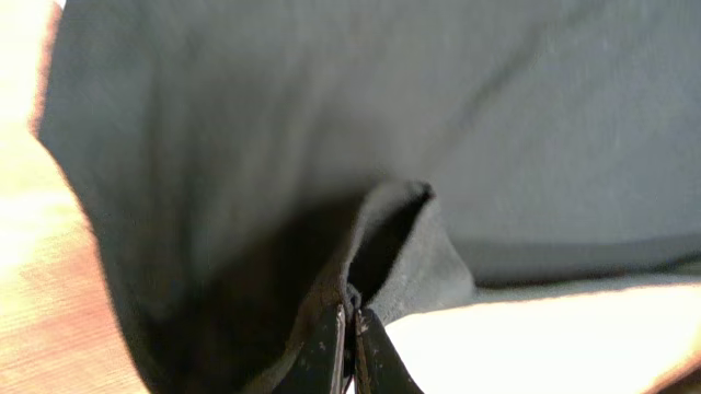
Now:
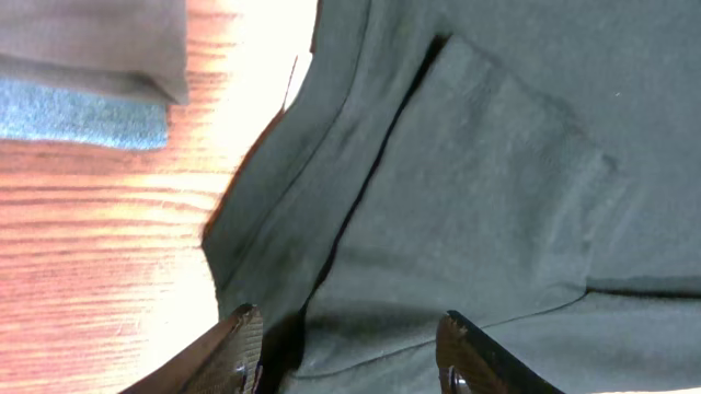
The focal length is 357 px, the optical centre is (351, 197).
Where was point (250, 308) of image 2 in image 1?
on the gripper
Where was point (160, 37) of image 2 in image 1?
out of view
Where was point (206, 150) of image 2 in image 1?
[26, 173]
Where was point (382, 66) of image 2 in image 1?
[145, 73]
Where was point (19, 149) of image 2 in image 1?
out of view
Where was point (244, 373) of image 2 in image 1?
on the gripper
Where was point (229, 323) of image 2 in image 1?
on the gripper
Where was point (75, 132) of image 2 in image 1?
out of view
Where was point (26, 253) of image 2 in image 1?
out of view
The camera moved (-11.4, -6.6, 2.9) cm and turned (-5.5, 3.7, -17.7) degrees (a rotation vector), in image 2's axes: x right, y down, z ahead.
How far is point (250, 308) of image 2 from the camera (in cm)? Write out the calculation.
Same point in image 1: it moves with the camera, so can't triangulate
Estimated depth ≈ 8.9 cm
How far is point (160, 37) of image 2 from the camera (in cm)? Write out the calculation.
Same point in image 1: out of view, so can't triangulate
Estimated depth ≈ 9.8 cm
